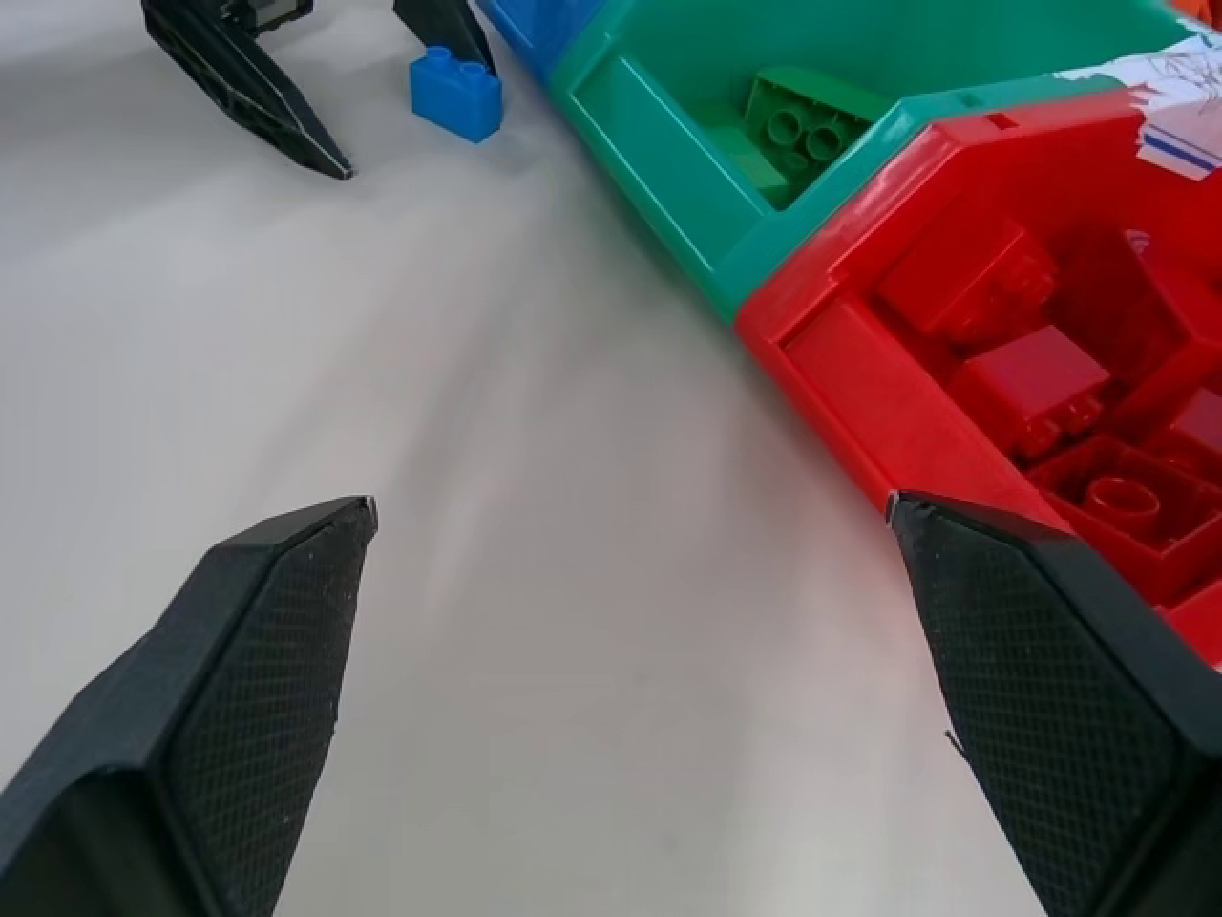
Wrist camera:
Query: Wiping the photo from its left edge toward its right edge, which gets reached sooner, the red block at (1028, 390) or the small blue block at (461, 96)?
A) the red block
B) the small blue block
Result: B)
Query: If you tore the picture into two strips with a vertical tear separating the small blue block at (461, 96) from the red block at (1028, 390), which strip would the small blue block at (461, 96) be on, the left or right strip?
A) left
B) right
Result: A)
